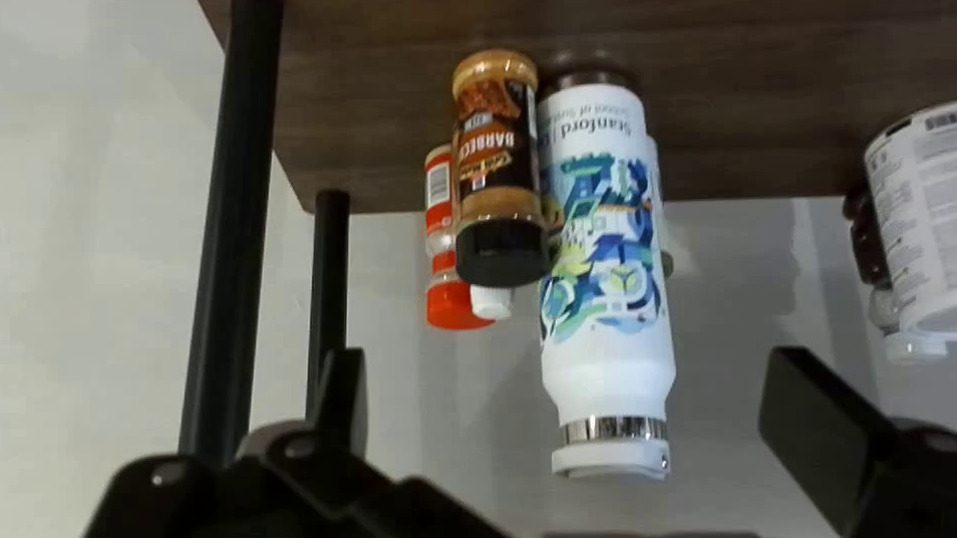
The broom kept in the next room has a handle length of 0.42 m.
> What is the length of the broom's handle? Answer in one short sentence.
The broom's handle is 0.42 m long.
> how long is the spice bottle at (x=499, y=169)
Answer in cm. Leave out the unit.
14.7
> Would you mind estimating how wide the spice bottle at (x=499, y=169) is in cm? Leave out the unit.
4.8
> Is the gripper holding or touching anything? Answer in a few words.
No, nothing.
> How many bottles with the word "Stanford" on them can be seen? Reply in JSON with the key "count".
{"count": 1}
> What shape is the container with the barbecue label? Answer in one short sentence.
It is shaped like a cylinder.
